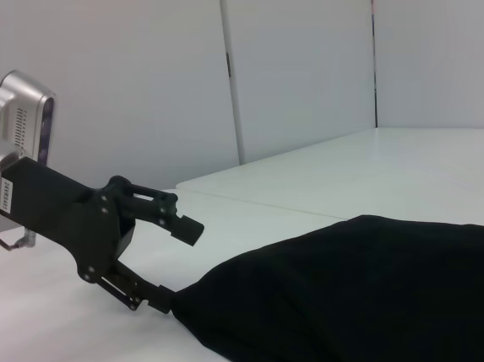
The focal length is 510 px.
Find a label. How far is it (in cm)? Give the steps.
Location: (7, 186)
Edges: (5, 211), (7, 179)
Apparent span = √((7 - 5)² + (211 - 179)²) = 32 px
True span ≈ 2.4 cm
Depth = focal length × true span / apparent span = 510 × 2.4 / 32 = 38.2 cm
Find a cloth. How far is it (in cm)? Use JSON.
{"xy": [365, 310], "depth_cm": 37.9}
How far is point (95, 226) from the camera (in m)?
0.382
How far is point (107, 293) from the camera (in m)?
0.466
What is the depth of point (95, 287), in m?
0.483
